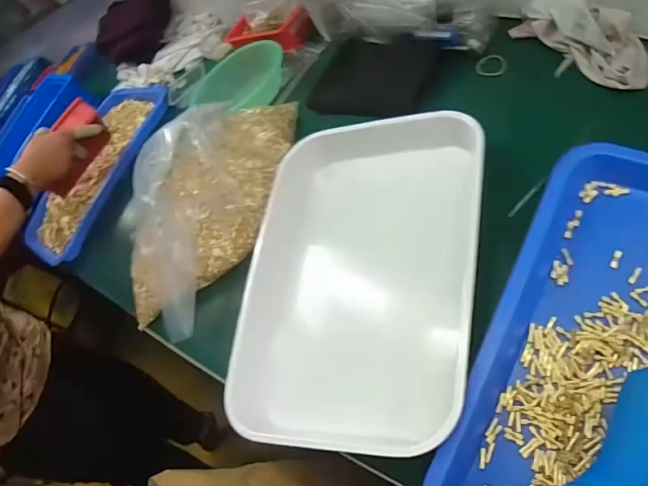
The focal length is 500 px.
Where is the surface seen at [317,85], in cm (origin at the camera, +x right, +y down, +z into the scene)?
(-1.7, -22.3, 68.6)

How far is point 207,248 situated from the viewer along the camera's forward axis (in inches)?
23.45

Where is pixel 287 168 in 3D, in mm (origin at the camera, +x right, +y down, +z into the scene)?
(-44, -87, 582)

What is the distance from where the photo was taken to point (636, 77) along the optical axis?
17.99 inches

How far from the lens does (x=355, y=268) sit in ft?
1.95

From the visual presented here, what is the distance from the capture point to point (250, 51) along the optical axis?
759 mm

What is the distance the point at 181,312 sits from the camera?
1.857ft

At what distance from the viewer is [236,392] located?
47.5 cm

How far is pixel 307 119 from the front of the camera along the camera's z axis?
2.239ft

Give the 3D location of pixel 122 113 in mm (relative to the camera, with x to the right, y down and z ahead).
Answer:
(-423, -282, 964)

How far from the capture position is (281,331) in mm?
547

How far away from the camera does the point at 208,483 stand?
0.75 m
